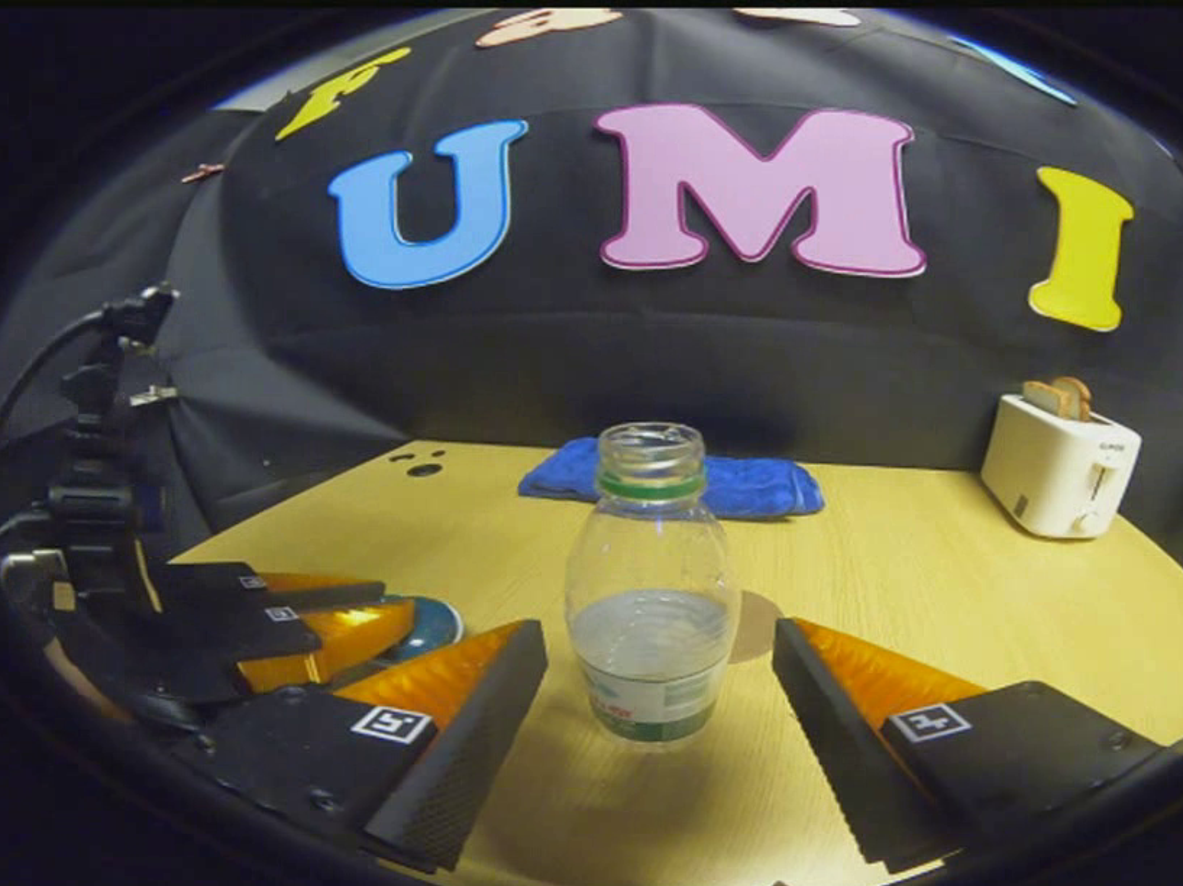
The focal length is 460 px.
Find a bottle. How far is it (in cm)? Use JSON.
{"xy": [655, 605], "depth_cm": 15.3}
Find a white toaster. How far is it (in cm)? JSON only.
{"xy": [1054, 478], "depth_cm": 38.8}
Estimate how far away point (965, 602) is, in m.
0.330
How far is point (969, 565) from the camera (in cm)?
38.8
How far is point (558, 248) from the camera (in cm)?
53.9
